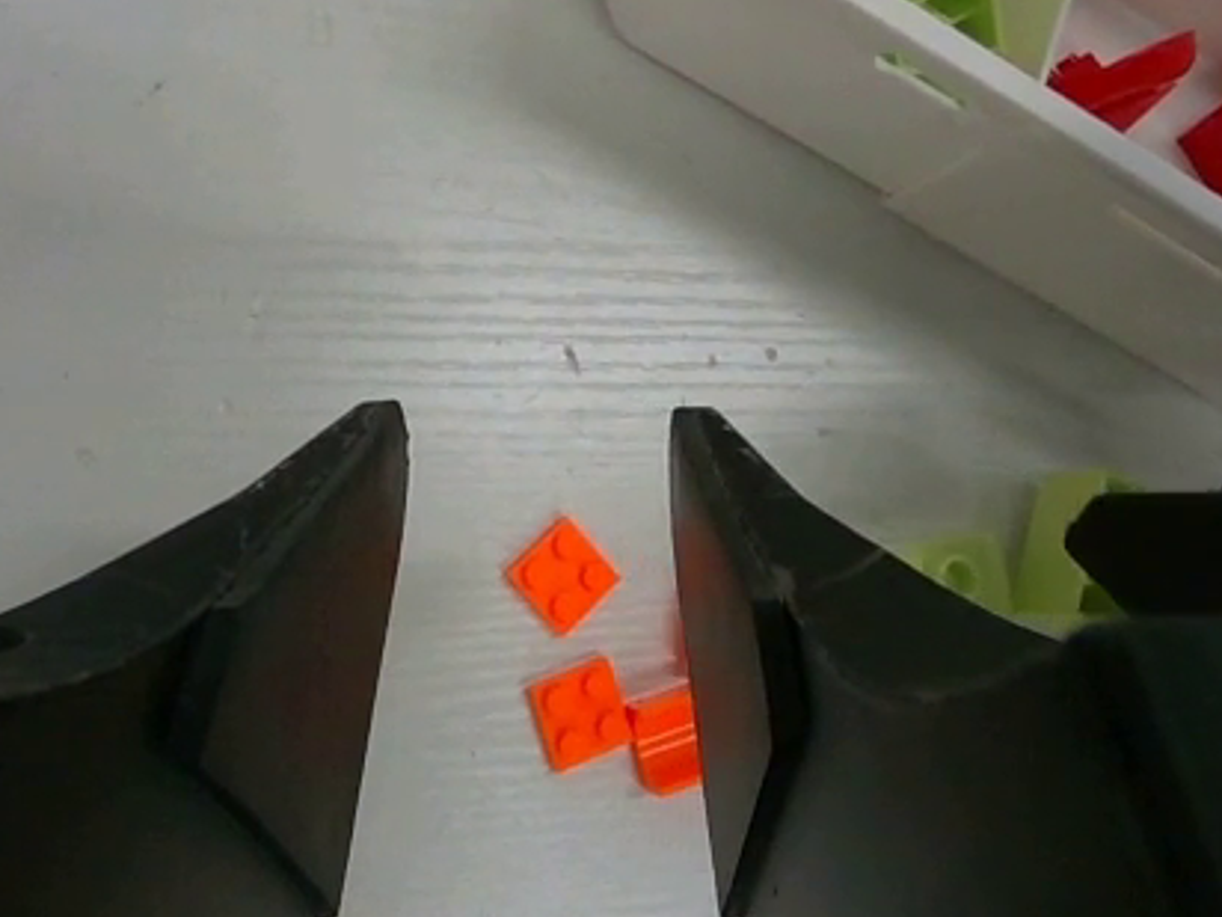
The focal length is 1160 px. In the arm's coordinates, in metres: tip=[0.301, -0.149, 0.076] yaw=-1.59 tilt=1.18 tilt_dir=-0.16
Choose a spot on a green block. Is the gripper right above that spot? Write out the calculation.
Green block: pixel (1048, 586)
Spot straight below the gripper: (448, 492)
Gap right in the picture ≈ 0.120 m
Gap up in the picture ≈ -0.017 m
Picture right, in the arm's axes = (cos(yaw), sin(yaw)) = (cos(-1.59), sin(-1.59)) = (-0.019, -1.000)
Picture up, in the arm's axes = (-sin(yaw), cos(yaw)) = (1.000, -0.019)
Move = gap right · picture right + gap up · picture up = 0.120 · (-0.019, -1.000) + (-0.017) · (1.000, -0.019) = (-0.019, -0.120) m
Target = tip + move = (0.301, -0.149) + (-0.019, -0.120) = (0.282, -0.269) m
Length of the move = √((-0.019)² + (-0.120)²) = 0.121 m
Lined up (within 0.02 m)? 0.121 ≥ 0.02, so no
